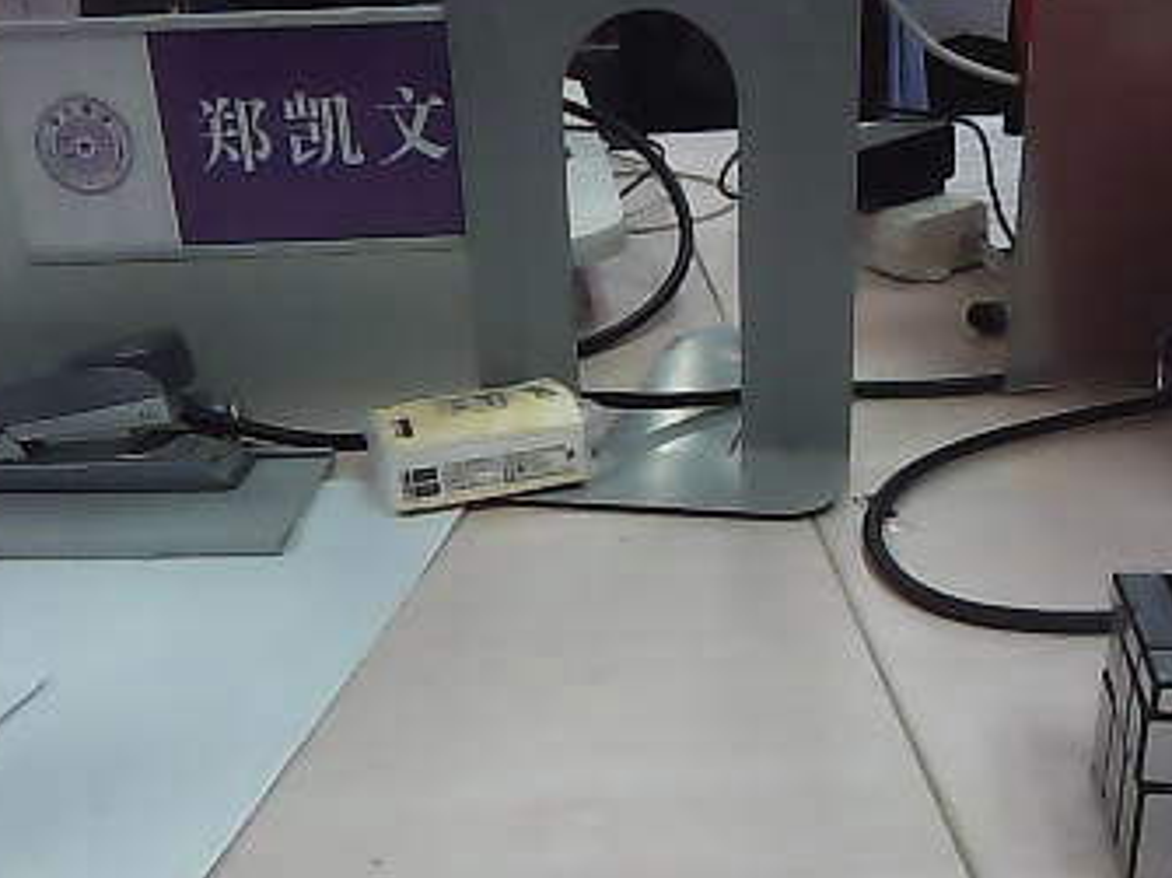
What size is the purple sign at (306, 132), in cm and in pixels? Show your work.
Physical size ≈ 11.1 cm
Edge pixels: (164, 140), (454, 124)
Size in the image = √((454 - 164)² + (140 - 124)²) = 290 px
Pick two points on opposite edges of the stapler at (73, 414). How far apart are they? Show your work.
Physical size ≈ 5.1 cm
Edge pixels: (73, 358), (73, 491)
Size in the image = 491 - 358 = 133 px
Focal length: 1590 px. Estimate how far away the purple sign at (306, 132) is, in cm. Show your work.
Depth = focal length · physical size / size in the image = 1590 · 11.1 / 290 = 60.9 cm
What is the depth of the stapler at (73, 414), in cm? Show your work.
Depth = focal length · physical size / size in the image = 1590 · 5.1 / 133 = 61.0 cm
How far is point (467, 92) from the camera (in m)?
0.60
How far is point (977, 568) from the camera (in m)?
0.54
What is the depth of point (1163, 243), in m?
0.66
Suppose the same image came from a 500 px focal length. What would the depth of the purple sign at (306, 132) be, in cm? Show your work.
Depth = focal length · physical size / size in the image = 500 · 11.1 / 290 = 19.1 cm
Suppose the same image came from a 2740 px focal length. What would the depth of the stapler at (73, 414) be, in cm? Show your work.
Depth = focal length · physical size / size in the image = 2740 · 5.1 / 133 = 105.1 cm
